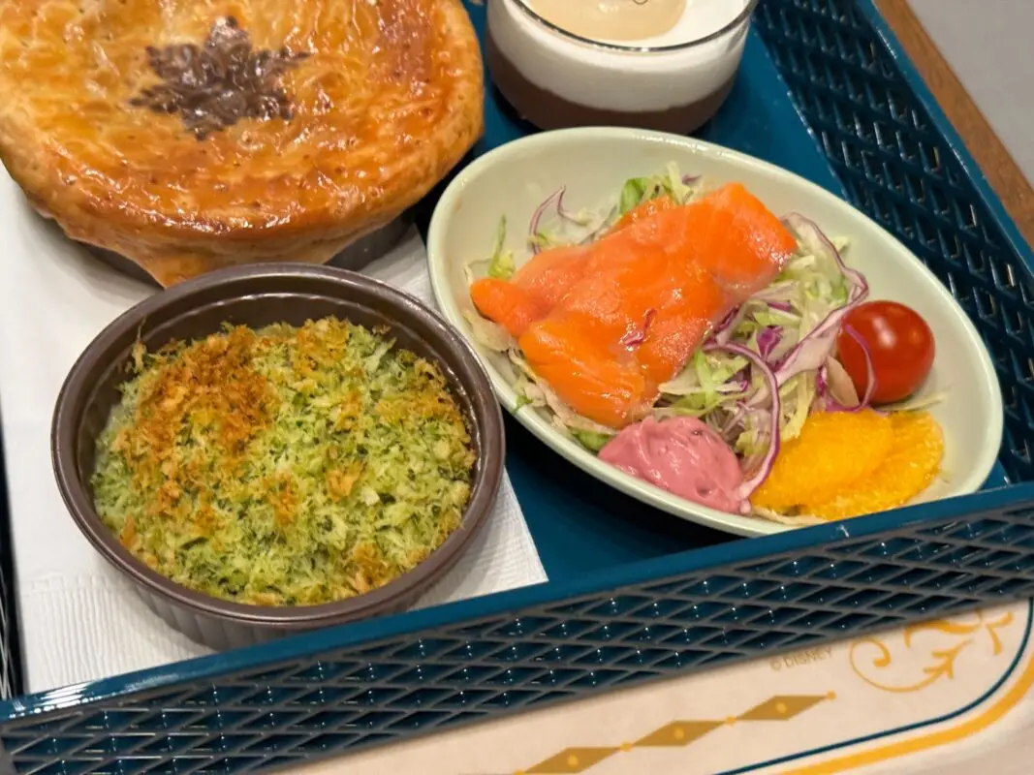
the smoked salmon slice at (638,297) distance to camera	0.420 m
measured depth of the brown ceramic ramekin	0.400 m
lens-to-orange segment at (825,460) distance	0.409 m
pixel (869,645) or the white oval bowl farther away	the white oval bowl
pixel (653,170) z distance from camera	0.468 m
